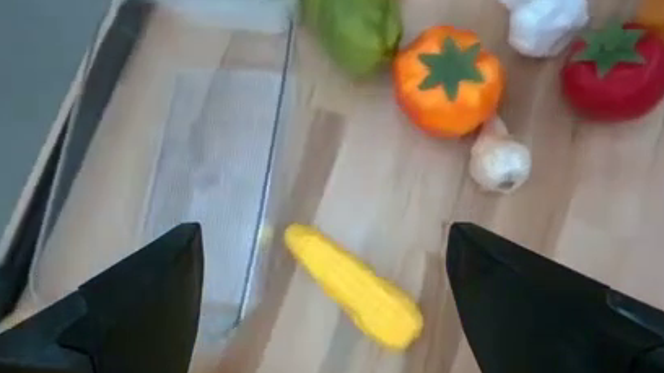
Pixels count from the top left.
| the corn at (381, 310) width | 3.3 centimeters |
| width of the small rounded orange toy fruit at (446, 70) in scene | 7.7 centimeters |
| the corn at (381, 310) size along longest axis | 11.7 centimeters |
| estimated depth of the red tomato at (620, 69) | 34.1 centimeters |
